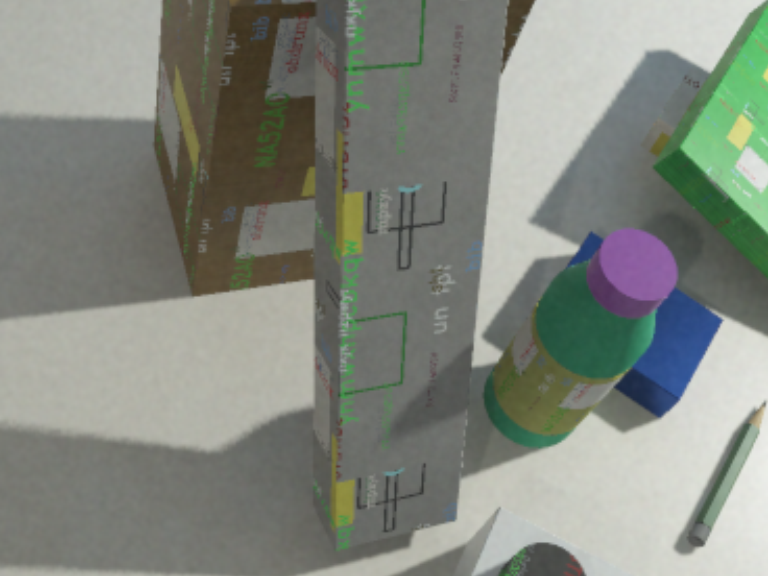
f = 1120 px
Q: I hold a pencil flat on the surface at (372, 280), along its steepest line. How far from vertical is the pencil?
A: 30 deg
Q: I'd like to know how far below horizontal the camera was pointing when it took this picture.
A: 57 deg
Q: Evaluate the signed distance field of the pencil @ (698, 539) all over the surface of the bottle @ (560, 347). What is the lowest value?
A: 2.6 in
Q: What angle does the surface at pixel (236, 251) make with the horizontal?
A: 90 deg
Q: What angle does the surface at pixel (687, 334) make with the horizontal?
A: 0 deg
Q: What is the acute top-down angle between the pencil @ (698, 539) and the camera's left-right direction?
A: 57 deg
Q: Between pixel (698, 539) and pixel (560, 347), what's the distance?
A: 4.8 in
